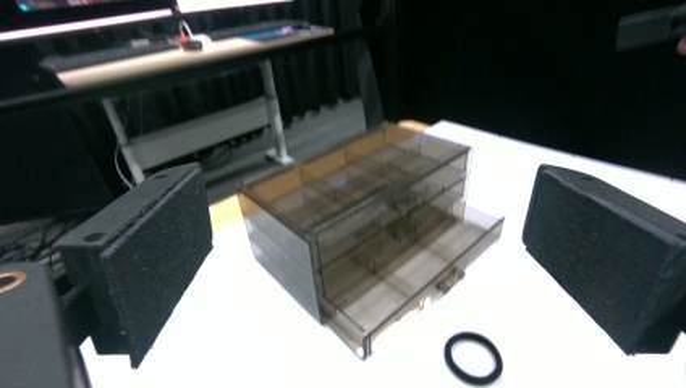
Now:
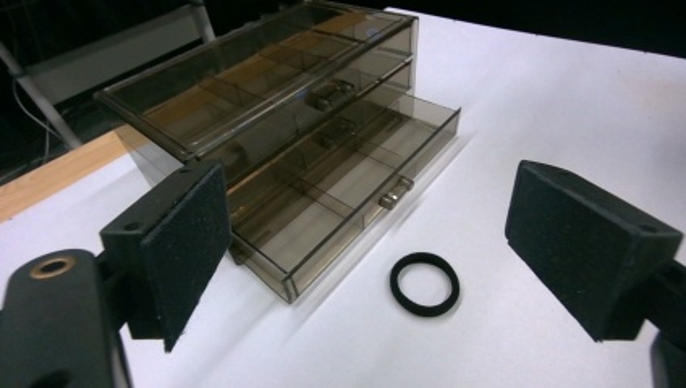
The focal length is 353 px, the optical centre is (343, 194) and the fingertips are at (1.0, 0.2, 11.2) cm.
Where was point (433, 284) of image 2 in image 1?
[480, 358]
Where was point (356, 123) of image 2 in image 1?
[421, 222]
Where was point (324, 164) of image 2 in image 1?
[392, 251]
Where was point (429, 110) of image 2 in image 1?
[478, 216]
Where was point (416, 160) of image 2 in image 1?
[468, 256]
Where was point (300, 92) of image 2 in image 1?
[385, 198]
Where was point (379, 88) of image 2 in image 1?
[441, 196]
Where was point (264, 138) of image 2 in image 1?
[356, 229]
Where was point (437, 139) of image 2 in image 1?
[485, 240]
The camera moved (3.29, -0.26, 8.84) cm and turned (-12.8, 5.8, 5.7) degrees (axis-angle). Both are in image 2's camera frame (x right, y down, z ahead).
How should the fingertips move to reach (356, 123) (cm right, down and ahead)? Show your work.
Match in image 1: (421, 222)
Lens distortion: small
With the camera's turn undone = (421, 222) rotated by (12.8, -5.8, -5.7) degrees = (383, 137)
Disparity in x = 383 - 356 = 27 px
Pixels from centre = 383 - 343 = 40 px
Depth = (focal length × move right - pixels from centre × move ahead) / disparity = (353 × 3.29 - 40 × 8.84) / 27 = (1161.37 - 353.6) / 27 = 807.77 / 27 = 29.9 cm
Right of the camera = (x - centre x) × depth / focal length = (356 - 343) × 29.9 / 353 = 1.1 cm
Down from the camera = (y - centre y) × depth / focal length = (123 - 194) × 29.9 / 353 = -6.0 cm
Offset = (right, down, depth) - fingertips = (1.1, -6.0, 29.9) - (1.0, 0.2, 11.2) = (0.1, -6.2, 18.7) cm
Between the fingers? no
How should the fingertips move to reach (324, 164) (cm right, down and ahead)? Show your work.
Match in image 1: (392, 251)
Lens distortion: small
With the camera's turn undone = (392, 251) rotated by (12.8, -5.8, -5.7) degrees = (357, 168)
Disparity in x = 357 - 324 = 33 px
Pixels from centre = 357 - 343 = 14 px
Depth = (focal length × move right - pixels from centre × move ahead) / disparity = (353 × 3.29 - 14 × 8.84) / 33 = (1161.37 - 123.76) / 33 = 1037.61 / 33 = 31.4 cm
Right of the camera = (x - centre x) × depth / focal length = (324 - 343) × 31.4 / 353 = -1.7 cm
Down from the camera = (y - centre y) × depth / focal length = (164 - 194) × 31.4 / 353 = -2.7 cm
Offset = (right, down, depth) - fingertips = (-1.7, -2.7, 31.4) - (1.0, 0.2, 11.2) = (-2.7, -2.9, 20.2) cm
Between the fingers? no
